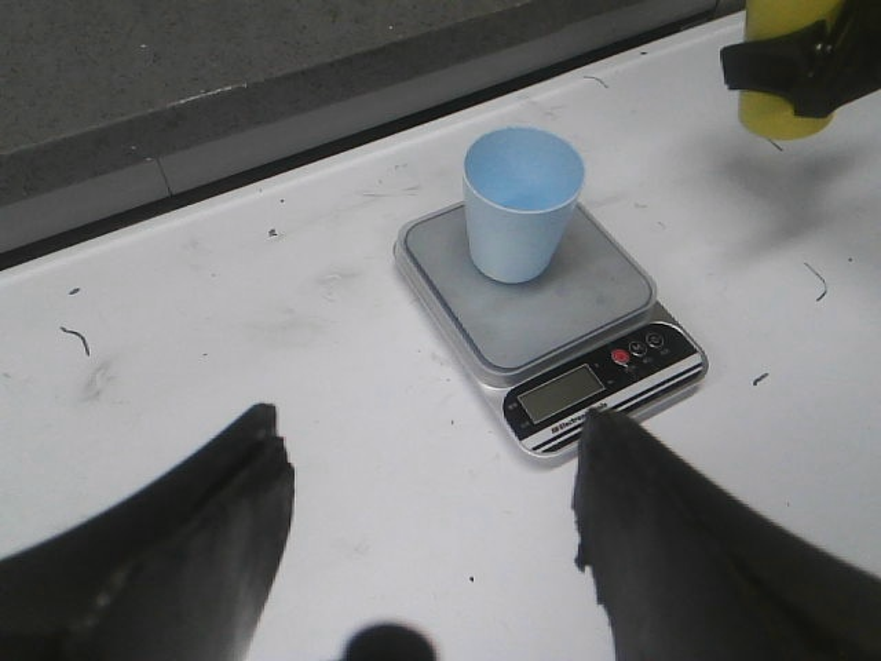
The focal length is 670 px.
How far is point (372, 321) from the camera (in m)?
0.485
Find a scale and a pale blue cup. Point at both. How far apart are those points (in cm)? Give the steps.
Scale: at (580, 338), depth ≈ 43.8 cm
Pale blue cup: at (525, 172), depth ≈ 44.0 cm
Offset across the image ≈ 11.3 cm
Depth offset = 44.0 − 43.8 = 0.2 cm
Total distance = √(offset across the image² + depth offset²) = √(11.3² + 0.2²) = 11.3 cm
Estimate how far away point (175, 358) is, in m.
0.463
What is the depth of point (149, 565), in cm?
7.2
